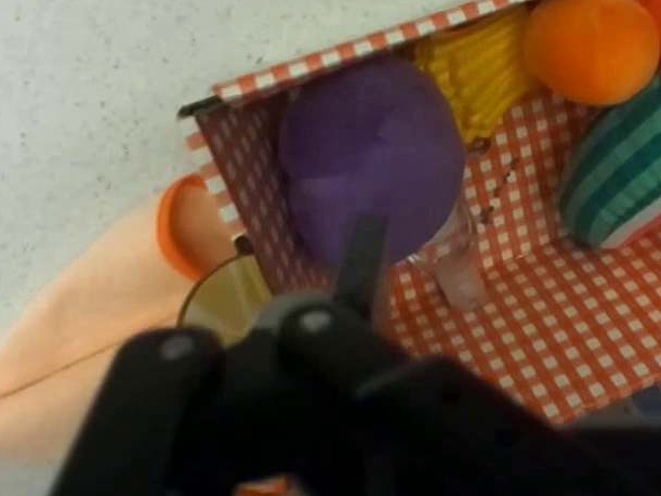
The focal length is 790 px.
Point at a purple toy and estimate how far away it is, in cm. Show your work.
Pixel: (372, 152)
Edge pixels: (285, 193), (459, 135)
Apparent span = √((459 − 285)² + (193 − 135)²) = 183 px
Physical span ≈ 6.9 cm
Depth = focal length × physical span / apparent span = 790 × 6.9 / 183 = 29.8 cm
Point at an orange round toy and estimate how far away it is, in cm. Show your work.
Pixel: (589, 33)
Edge pixels: (532, 13), (654, 74)
Apparent span = √((654 − 532)² + (74 − 13)²) = 136 px
Physical span ≈ 5.5 cm
Depth = focal length × physical span / apparent span = 790 × 5.5 / 136 = 31.9 cm
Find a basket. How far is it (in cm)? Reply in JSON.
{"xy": [598, 320], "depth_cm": 35.8}
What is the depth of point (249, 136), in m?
0.276
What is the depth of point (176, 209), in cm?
33.4
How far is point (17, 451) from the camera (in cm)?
34.7
